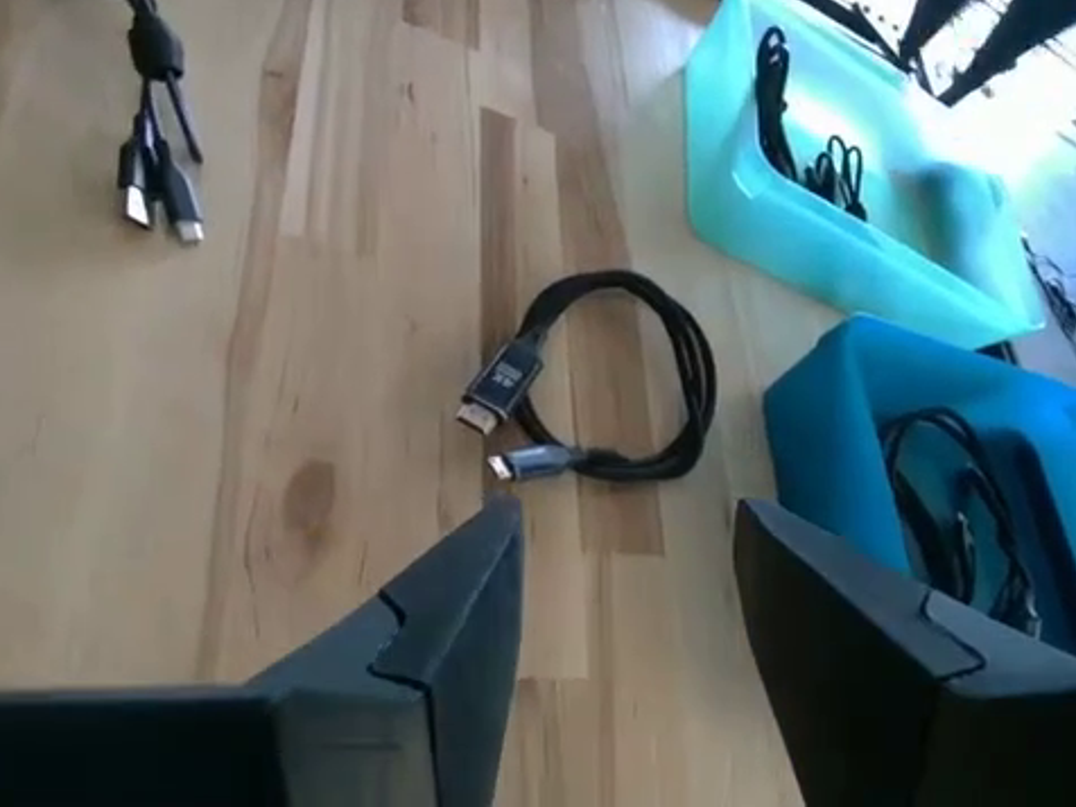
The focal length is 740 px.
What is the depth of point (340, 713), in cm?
4.1
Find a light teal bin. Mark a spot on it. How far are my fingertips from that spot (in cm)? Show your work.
Where the fingertips would meet: pixel (641, 525), depth ≈ 10.9 cm
Light teal bin: pixel (925, 265), depth ≈ 42.9 cm
Forward = object depth - fingertip depth = 42.9 - 10.9 = 32.0 cm
Right of the fingertips ≈ 19.8 cm
Down from the fingertips ≈ -9.8 cm
Distance = sqrt(forward^2 + right^2 + down^2) = sqrt(32.0^2 + 19.8^2 + (-9.8)^2) = 38.9 cm
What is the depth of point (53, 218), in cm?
24.7
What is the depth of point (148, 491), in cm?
22.9
